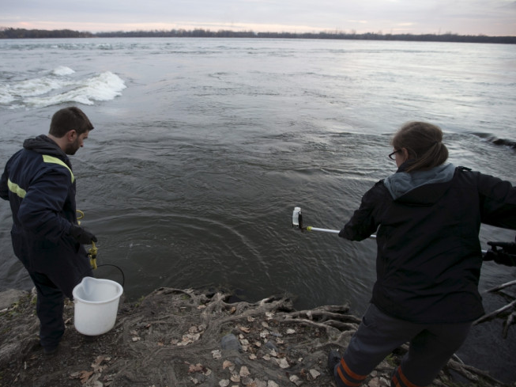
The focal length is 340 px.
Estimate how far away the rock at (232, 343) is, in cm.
403.1
